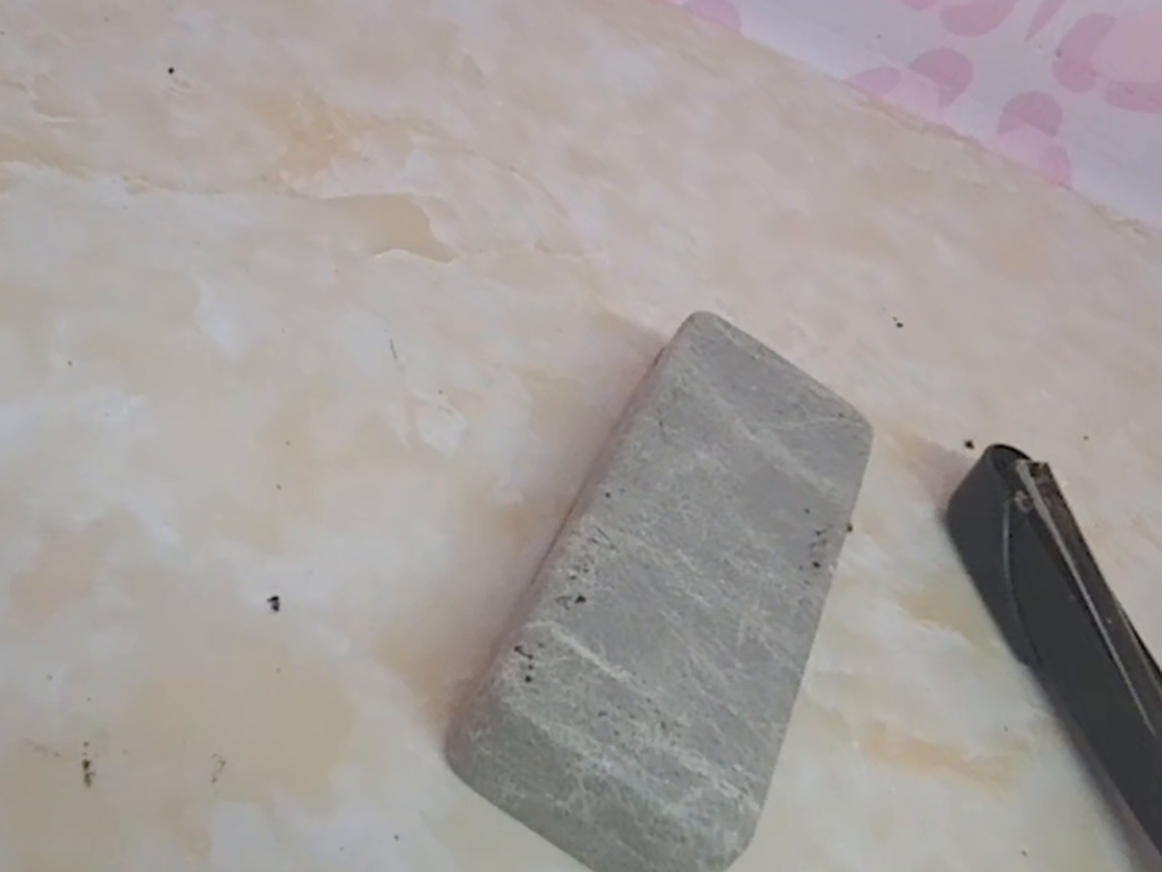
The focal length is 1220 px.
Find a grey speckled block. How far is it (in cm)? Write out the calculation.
Location: (621, 723)
Edge pixels: (555, 539), (801, 673)
Apparent size = sqrt((801 - 555)^2 + (673 - 539)^2) = 280 px
True size ≈ 6.6 cm
Depth = focal length * true size / apparent size = 1220 * 6.6 / 280 = 28.8 cm
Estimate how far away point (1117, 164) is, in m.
0.631
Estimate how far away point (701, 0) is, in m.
0.592
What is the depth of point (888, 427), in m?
0.425
